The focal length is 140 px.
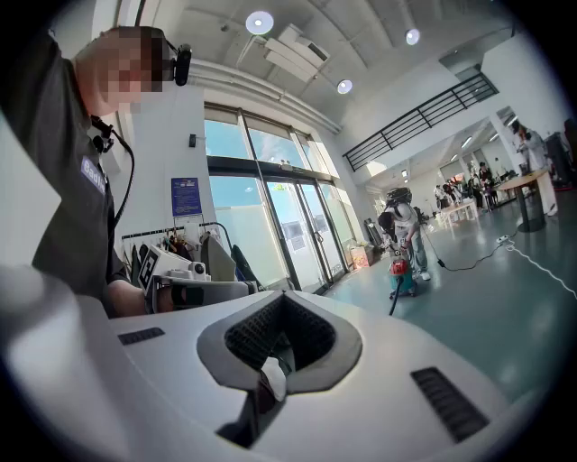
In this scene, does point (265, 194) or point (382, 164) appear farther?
point (382, 164)

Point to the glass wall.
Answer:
[243,224]

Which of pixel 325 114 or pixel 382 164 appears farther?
pixel 325 114

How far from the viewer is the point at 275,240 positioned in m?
2.232

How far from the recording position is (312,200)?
313.4 cm

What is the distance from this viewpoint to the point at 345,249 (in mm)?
3351

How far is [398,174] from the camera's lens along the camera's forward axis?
4481mm

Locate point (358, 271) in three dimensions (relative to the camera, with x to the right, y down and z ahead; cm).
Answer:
(174.8, 106.4, 298.0)

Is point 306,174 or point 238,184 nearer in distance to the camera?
point 238,184

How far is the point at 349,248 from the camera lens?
131.52 inches

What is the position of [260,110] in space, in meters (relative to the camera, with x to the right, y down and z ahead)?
(-0.674, -3.053, 2.902)

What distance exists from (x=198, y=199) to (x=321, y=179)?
123.99 inches

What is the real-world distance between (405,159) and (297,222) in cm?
403.6

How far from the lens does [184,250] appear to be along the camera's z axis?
81.5 centimetres

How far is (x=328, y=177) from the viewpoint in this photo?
12.809 feet

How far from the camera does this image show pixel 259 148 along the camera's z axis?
2.715m

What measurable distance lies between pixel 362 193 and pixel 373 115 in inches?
114.58

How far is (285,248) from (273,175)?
143.1 cm
